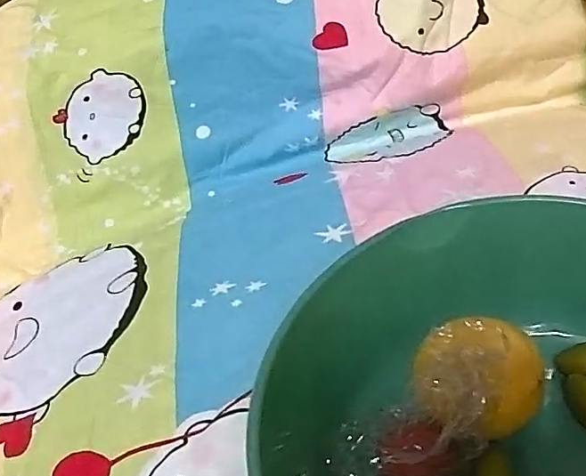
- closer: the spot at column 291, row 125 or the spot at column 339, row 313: The spot at column 339, row 313
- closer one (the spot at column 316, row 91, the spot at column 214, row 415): The spot at column 214, row 415
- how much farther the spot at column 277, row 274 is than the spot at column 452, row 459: 15 cm
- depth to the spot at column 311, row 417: 20 cm
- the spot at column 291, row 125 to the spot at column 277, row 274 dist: 16 cm
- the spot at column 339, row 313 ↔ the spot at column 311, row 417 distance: 4 cm
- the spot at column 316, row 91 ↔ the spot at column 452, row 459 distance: 32 cm
